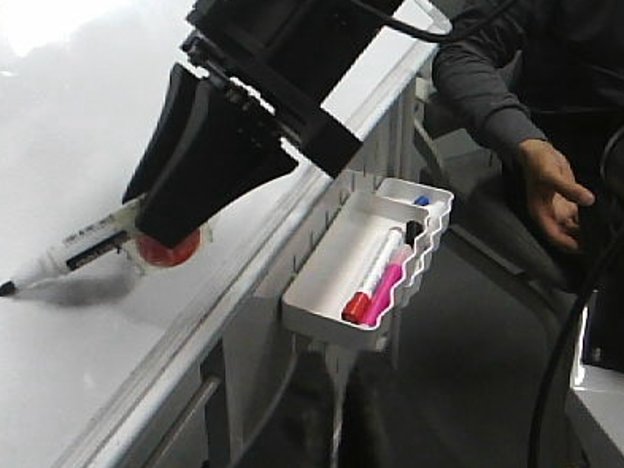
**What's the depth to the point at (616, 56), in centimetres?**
105.5 cm

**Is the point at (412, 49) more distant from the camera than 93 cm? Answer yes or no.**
no

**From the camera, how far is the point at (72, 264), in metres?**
0.357 m

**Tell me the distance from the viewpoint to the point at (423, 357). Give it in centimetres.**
152.8 cm

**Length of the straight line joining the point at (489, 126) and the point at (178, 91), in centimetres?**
72.5 cm

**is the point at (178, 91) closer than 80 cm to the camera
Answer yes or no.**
yes

